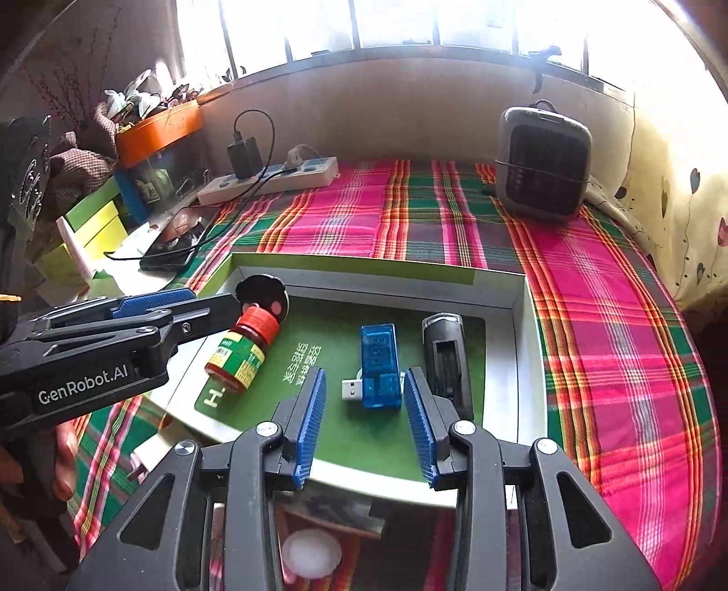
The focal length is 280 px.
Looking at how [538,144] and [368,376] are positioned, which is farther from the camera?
[538,144]

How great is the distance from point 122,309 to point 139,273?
0.200 m

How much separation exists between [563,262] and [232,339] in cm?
30.0

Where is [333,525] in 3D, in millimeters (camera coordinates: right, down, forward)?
(-14, 108, 106)

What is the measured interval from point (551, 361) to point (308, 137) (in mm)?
543

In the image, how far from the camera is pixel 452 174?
1.270 ft

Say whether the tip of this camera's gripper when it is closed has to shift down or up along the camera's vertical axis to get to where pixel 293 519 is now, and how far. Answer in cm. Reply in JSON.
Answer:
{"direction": "down", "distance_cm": 7.1}

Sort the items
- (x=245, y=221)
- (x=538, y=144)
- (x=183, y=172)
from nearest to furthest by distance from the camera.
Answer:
(x=538, y=144) → (x=245, y=221) → (x=183, y=172)

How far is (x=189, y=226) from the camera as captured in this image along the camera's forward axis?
0.337m

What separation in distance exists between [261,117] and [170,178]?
9.41 inches

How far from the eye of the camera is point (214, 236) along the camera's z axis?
32.2cm

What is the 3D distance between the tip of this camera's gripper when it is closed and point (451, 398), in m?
0.048

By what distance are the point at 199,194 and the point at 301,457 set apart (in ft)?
1.668

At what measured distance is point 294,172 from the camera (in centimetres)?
39.1

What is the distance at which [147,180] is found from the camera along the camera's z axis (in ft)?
1.413

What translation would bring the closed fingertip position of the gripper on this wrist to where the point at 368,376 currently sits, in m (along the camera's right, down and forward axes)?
(0.003, 0.005, 0.031)

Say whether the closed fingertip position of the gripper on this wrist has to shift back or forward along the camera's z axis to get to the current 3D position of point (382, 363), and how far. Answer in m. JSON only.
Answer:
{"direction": "forward", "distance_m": 0.033}

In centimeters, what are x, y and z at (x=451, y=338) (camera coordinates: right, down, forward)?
(5.2, 1.9, 15.8)

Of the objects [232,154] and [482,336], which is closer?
[482,336]

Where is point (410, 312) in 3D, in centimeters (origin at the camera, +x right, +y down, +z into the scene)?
(3.6, 0.5, 20.5)

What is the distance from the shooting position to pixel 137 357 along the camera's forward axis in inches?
2.57

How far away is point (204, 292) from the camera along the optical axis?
0.203m

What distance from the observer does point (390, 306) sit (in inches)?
8.40

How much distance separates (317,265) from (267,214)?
19.2 centimetres

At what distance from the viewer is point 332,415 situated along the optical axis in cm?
15.7

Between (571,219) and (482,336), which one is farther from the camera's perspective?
(571,219)

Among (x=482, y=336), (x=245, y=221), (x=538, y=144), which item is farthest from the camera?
(x=245, y=221)
